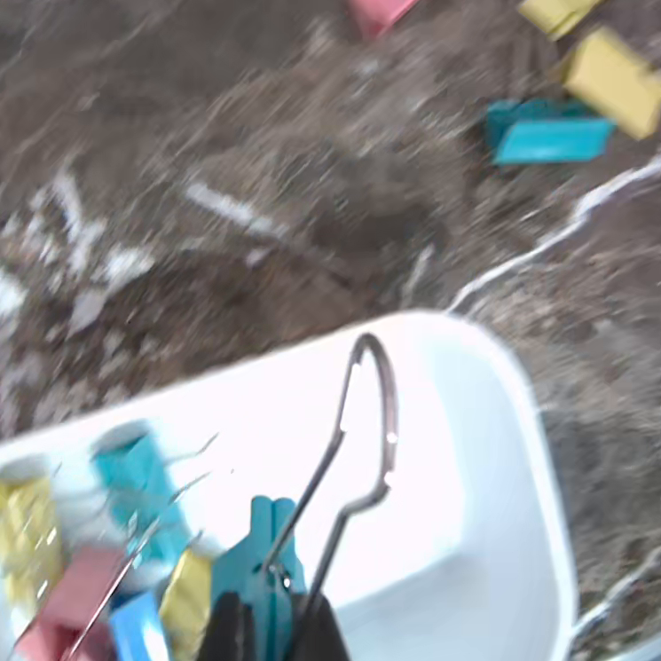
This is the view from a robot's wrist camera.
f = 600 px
Suppose a robot drags the teal clip @ [134, 468] a little to the right. Relative to the image, is that toward the centre or away from the centre?
=> Toward the centre.
Which side edge, right or left, could the teal clip @ [134, 468] reach with the shorter sideways trip?
=> Left.
Scanning the photo from top to bottom, do you reach the teal clip @ [134, 468] after the yellow clip @ [613, 79]?
=> Yes.
In a NumPy image array indexed as img[row, col] with row 0 at the top, is the row index of the teal clip @ [134, 468] larger than that of the yellow clip @ [613, 79]?
=> Yes.
Which side edge of the image, right or left, would the yellow clip @ [613, 79] reach if pushed sideways along the longest route out?
=> Left.
After a horizontal flip (left swapped with right), which half of the image would the yellow clip @ [613, 79] be in, left or right?
=> Left.
